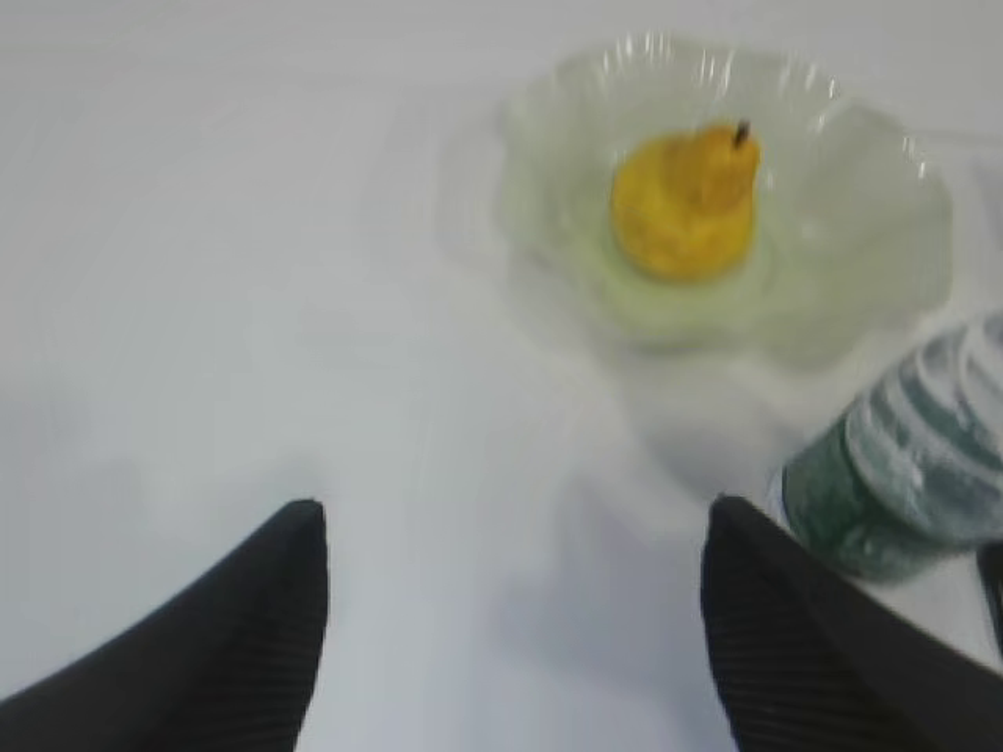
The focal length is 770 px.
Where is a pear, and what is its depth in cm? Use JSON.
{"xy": [685, 202], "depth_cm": 34.4}
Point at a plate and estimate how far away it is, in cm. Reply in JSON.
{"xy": [878, 206], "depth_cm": 38.7}
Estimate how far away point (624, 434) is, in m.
0.336
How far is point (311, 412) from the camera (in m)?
0.329
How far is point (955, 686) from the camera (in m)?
0.070
